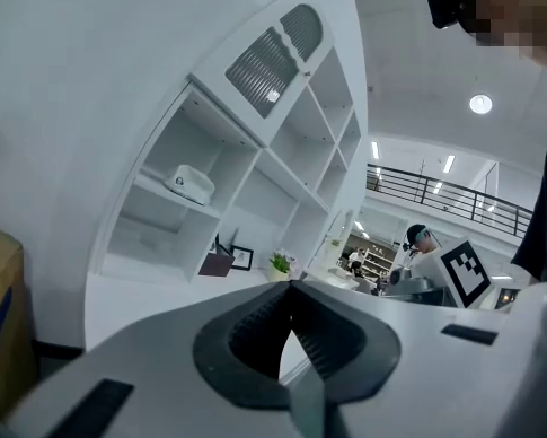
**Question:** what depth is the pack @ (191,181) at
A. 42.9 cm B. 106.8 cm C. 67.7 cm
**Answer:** A

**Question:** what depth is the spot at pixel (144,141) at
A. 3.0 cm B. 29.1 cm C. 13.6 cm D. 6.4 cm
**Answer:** B

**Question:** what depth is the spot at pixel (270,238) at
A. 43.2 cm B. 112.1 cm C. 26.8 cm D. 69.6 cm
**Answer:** B

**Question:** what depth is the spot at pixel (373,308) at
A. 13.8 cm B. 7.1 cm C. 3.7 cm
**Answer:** B

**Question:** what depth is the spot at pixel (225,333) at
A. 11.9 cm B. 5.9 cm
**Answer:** B

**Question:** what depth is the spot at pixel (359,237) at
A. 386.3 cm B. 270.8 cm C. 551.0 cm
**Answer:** C

